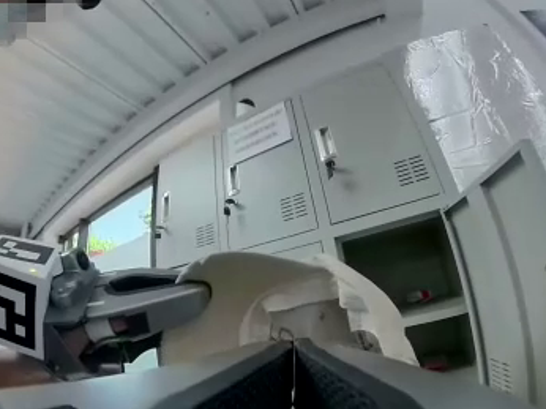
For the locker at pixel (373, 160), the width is 263 mm.
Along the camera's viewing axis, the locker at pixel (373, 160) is 541 mm out.
